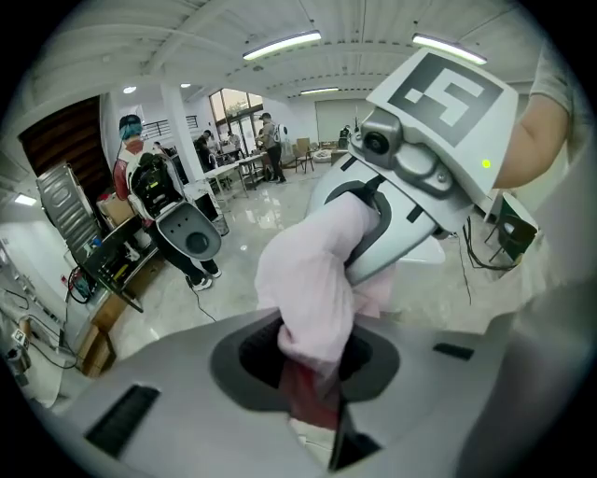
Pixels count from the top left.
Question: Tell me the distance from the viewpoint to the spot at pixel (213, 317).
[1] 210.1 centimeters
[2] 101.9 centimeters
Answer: 2

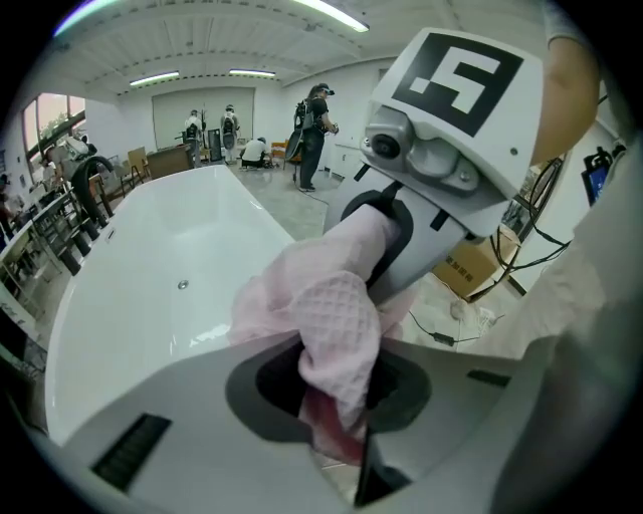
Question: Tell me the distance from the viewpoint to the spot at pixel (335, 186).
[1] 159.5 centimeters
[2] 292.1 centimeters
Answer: 2

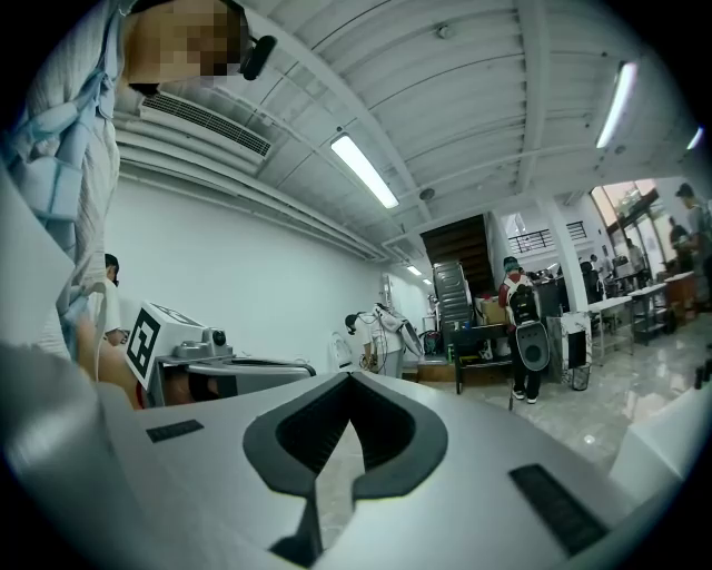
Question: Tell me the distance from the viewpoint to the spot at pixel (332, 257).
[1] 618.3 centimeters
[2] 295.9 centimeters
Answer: 2

